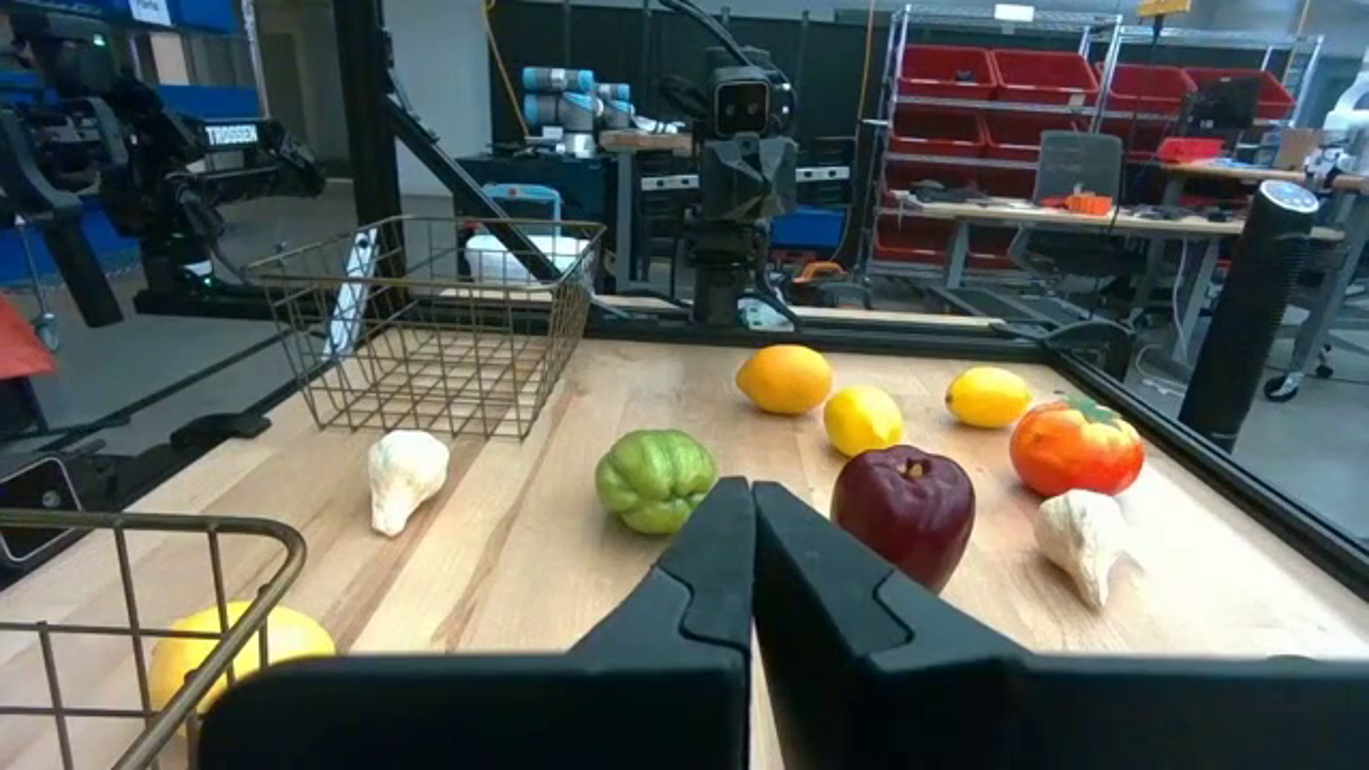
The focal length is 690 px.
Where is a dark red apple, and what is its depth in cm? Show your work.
Pixel: (905, 490)
Edges: (848, 463), (966, 542)
Apparent size = √((966 - 848)² + (542 - 463)²) = 142 px
True size ≈ 6.6 cm
Distance from the camera = focal length × true size / apparent size = 690 × 6.6 / 142 = 32.1 cm
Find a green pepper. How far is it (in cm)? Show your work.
Pixel: (657, 471)
Edges: (622, 518), (686, 435)
Apparent size = √((686 - 622)² + (518 - 435)²) = 105 px
True size ≈ 6.2 cm
Distance from the camera = focal length × true size / apparent size = 690 × 6.2 / 105 = 40.7 cm
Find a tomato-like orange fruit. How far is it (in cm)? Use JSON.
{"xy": [1077, 445], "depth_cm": 45.1}
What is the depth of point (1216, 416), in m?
1.867
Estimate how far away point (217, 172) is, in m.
0.721
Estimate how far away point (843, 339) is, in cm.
76.5
